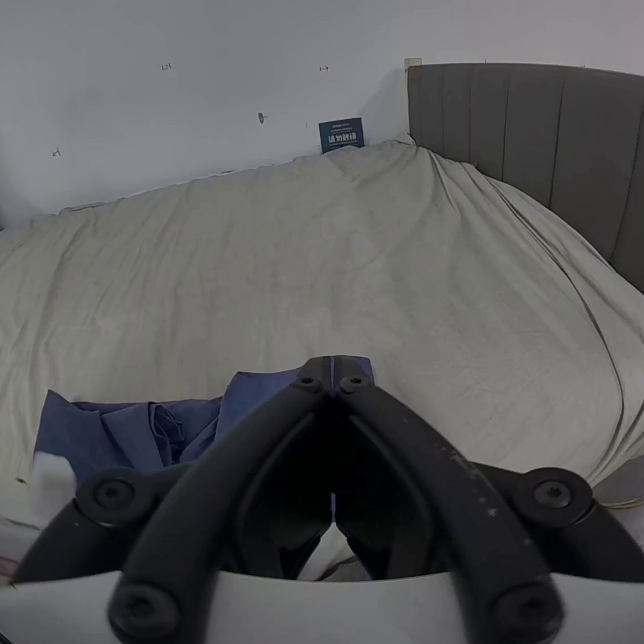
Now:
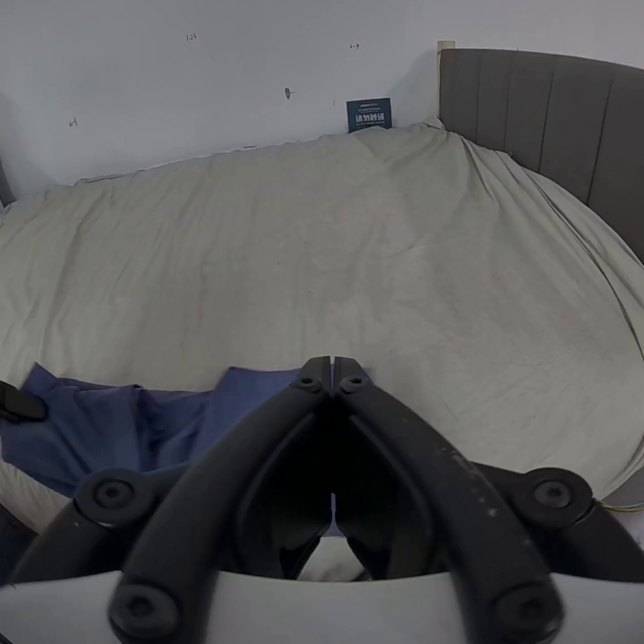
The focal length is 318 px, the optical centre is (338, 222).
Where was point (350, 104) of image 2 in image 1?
[322, 125]
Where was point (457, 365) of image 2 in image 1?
[412, 370]
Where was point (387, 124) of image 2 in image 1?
[359, 143]
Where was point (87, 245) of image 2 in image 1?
[71, 271]
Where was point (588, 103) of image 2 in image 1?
[543, 108]
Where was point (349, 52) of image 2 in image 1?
[319, 75]
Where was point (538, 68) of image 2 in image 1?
[495, 78]
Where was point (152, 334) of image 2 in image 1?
[130, 351]
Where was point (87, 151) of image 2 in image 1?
[70, 180]
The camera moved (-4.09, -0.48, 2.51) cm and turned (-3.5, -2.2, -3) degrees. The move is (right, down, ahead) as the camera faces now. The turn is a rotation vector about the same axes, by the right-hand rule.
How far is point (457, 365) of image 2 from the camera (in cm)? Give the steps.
In image 1: (412, 370)
Lens distortion: too large to triangulate
Depth ~ 31.0 cm
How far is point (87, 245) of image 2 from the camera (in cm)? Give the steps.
In image 1: (71, 271)
Lens distortion: too large to triangulate
Depth ~ 57.8 cm
